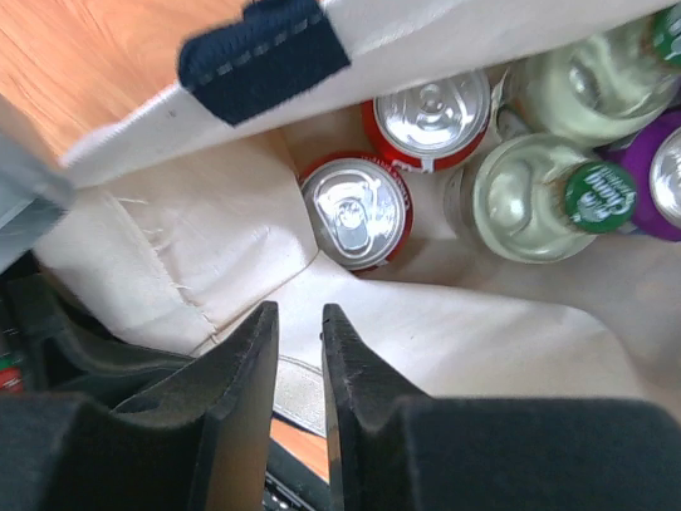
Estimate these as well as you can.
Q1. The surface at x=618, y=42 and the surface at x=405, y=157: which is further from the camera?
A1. the surface at x=405, y=157

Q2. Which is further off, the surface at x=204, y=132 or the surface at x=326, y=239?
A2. the surface at x=326, y=239

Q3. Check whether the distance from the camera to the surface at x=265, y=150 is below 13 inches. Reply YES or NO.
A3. YES

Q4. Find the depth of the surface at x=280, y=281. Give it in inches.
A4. roughly 9.0 inches

